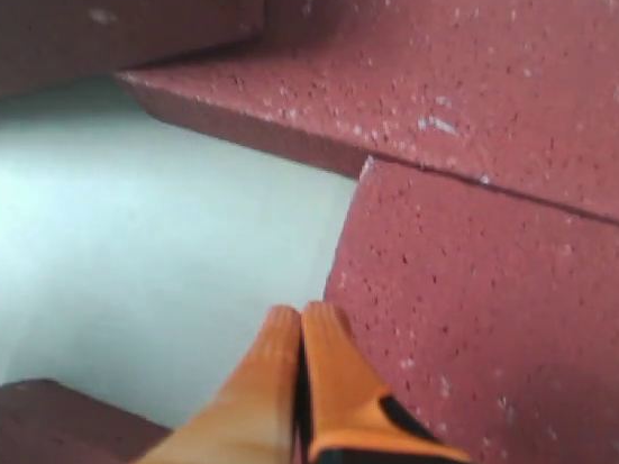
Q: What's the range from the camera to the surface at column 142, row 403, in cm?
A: 24.1 cm.
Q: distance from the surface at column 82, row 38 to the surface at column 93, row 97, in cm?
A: 8.0 cm.
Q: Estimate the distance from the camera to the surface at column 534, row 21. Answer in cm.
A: 19.6 cm.
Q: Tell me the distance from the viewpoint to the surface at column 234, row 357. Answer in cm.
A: 24.0 cm.
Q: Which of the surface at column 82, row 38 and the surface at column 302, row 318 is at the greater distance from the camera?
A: The surface at column 82, row 38.
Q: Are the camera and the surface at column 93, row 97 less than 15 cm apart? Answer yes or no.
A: No.
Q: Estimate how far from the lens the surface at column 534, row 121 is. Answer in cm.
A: 19.0 cm.
